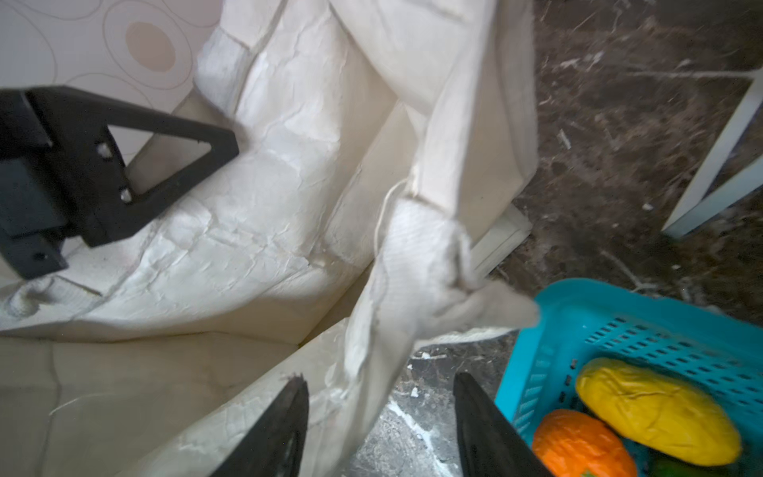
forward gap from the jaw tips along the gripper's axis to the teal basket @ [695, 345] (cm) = 5.3
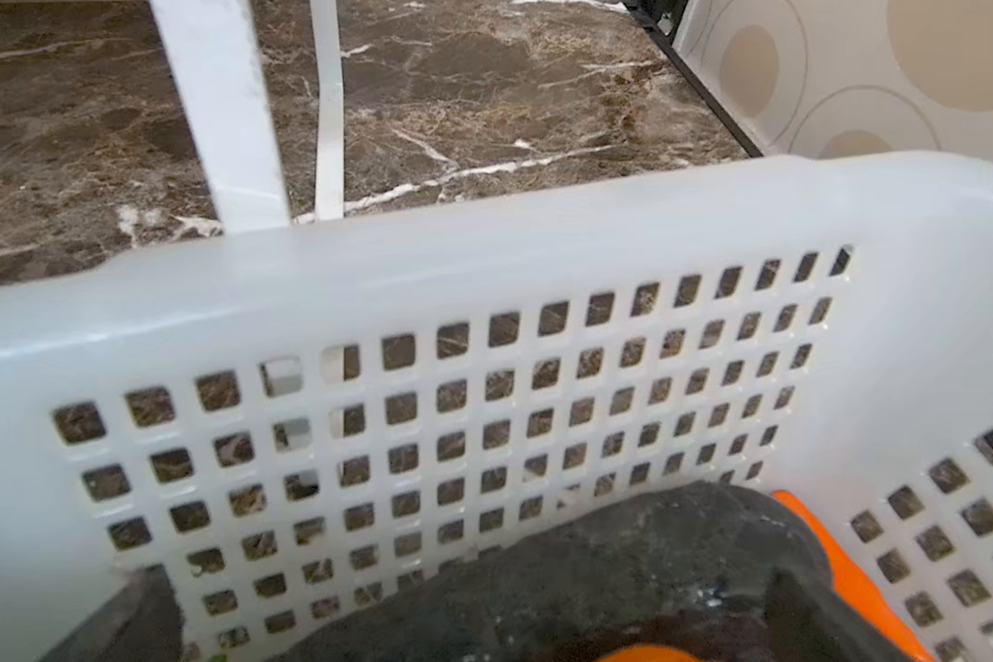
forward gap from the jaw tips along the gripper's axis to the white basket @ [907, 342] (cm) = 6.4
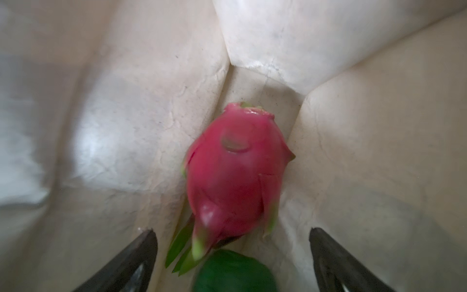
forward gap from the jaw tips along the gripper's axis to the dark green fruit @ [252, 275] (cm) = 1.4
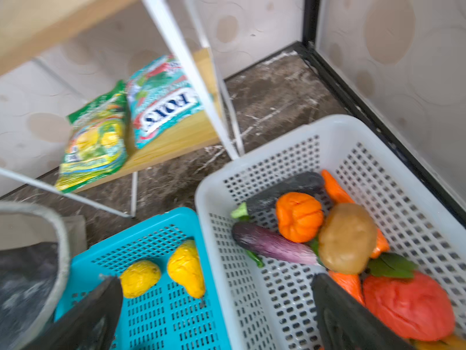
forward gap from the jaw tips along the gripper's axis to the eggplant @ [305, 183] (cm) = 22.0
